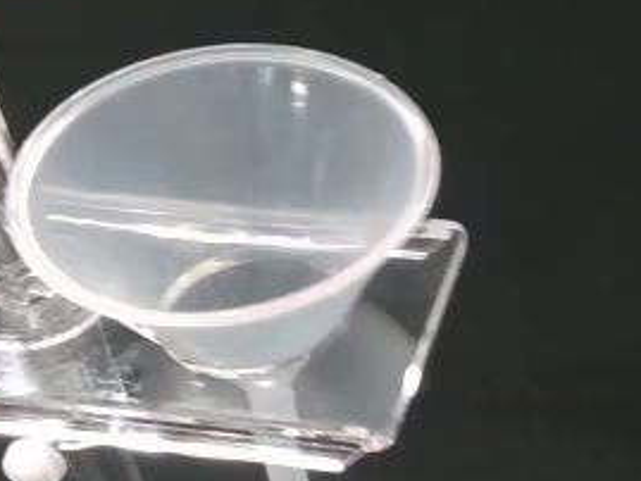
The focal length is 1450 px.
(1) What is the depth value of the point at (446, 336)? Tell me briefly.
Solution: 587 mm, roughly.
(2) How much larger is the depth of the point at (496, 229) than that of the point at (48, 422)? Tell me briefly.
Solution: 316 mm behind.
(3) Give me the range from the camera to the point at (287, 225). Tell me briefly.
Solution: Roughly 344 mm from the viewpoint.
(4) checking depth order, the point at (272, 65) or the point at (475, 303) nearer the camera? Tell me briefly.
Solution: The point at (272, 65) is nearer.
(5) depth from camera for the point at (577, 346)
Tell me briefly.
Solution: Its depth is about 569 mm.
(6) Compute the norm of the vector from the point at (496, 229) to the point at (48, 422). Tell me briefly.
Solution: Estimated: 347 mm.
